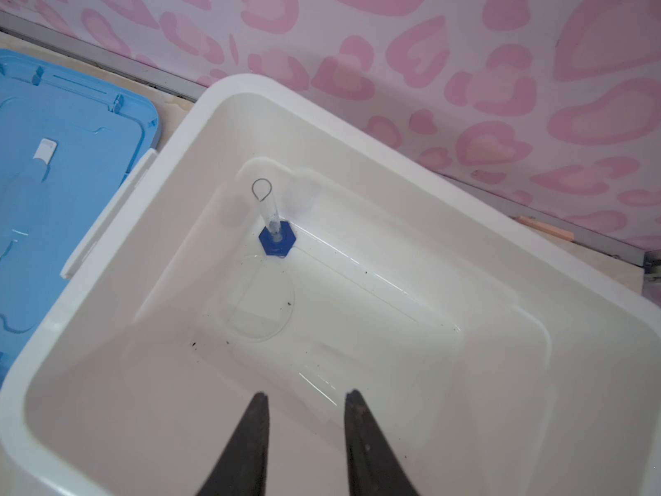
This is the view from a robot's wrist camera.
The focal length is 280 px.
Input: What depth would a depth sensor at the camera report for the surface at (198, 274)?
Output: 24.4 centimeters.
Input: For the surface at (447, 95) and the surface at (559, 418), how much farther from the camera is the first?
Output: 7.0 centimeters.
Input: Estimate the distance between the camera and the surface at (33, 454).
Output: 12.1 centimeters.
Input: What's the 3D distance the surface at (48, 261) to the surface at (447, 95)?
Output: 45.7 centimeters.
Input: Give me the depth of the surface at (48, 261).
Output: 28.4 centimeters.
Input: Depth check: which is nearer the camera, the surface at (186, 244) or the surface at (393, 476)?
Output: The surface at (393, 476).
Input: distance from the surface at (33, 454) to the surface at (186, 244)?
Output: 13.0 centimeters.
